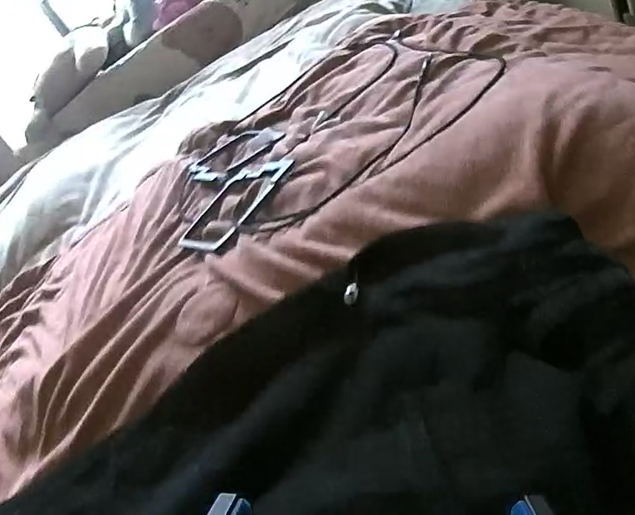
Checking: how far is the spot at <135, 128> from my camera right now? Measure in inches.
41.8 inches
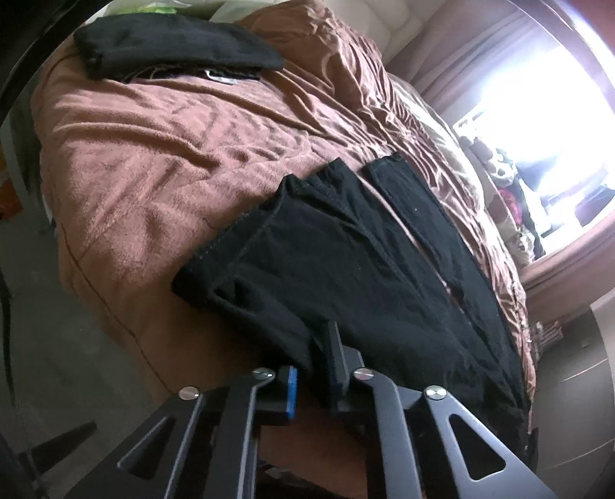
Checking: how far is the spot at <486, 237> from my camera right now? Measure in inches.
28.8 inches
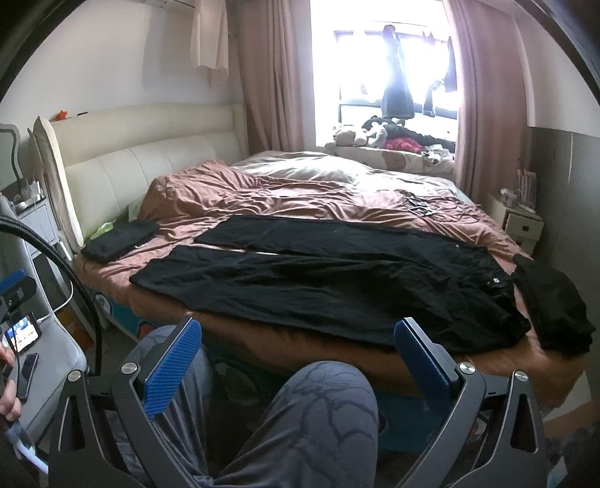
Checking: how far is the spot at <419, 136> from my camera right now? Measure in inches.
61.2 inches
